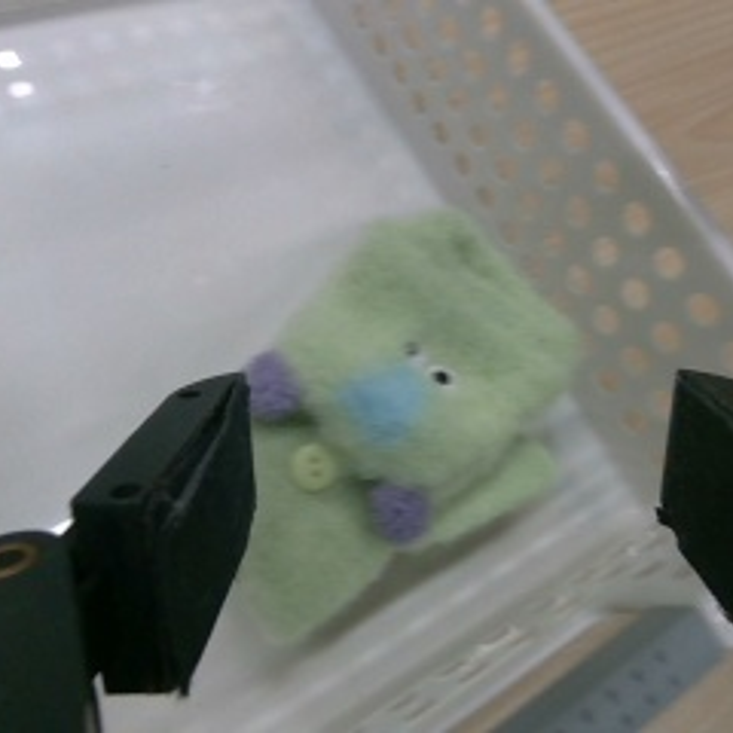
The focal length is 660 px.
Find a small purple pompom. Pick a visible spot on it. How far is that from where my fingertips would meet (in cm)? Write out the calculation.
Where the fingertips would meet: pixel (469, 404), depth ≈ 11.2 cm
Small purple pompom: pixel (401, 511), depth ≈ 15.6 cm
Forward = object depth − fingertip depth = 15.6 − 11.2 = 4.4 cm
Right of the fingertips ≈ -1.2 cm
Down from the fingertips ≈ 2.8 cm
Distance = √(forward² + right² + down²) = √(4.4² + (-1.2)² + 2.8²) = 5.4 cm
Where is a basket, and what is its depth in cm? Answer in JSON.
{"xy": [77, 178], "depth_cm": 22.0}
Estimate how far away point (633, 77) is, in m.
0.31
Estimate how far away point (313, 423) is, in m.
0.15
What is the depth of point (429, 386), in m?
0.17
